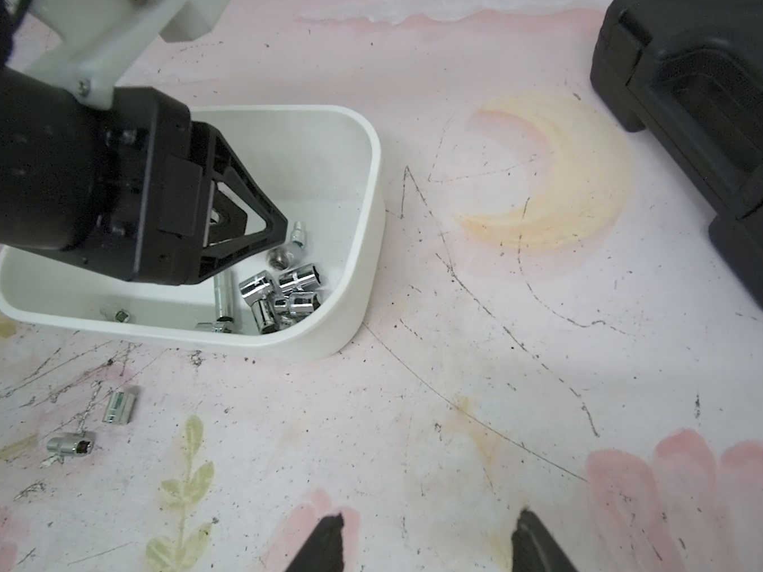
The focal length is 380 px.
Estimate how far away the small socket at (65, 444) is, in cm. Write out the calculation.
Real size ≈ 2.9 cm
Edge pixels: (47, 444), (93, 444)
Size in pixels = 93 − 47 = 46 px
Distance from the camera = focal length × real size / size in pixels = 380 × 2.9 / 46 = 24.0 cm
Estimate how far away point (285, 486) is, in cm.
23.1
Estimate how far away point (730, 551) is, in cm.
18.8
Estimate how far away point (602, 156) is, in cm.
29.5
